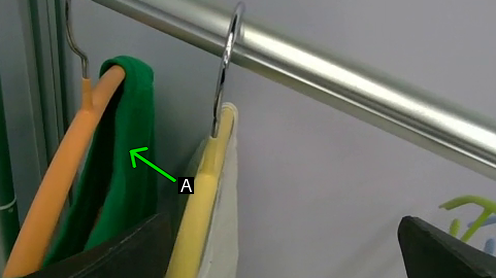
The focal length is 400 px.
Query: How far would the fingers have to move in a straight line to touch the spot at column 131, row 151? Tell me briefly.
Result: 172 mm in a straight line.
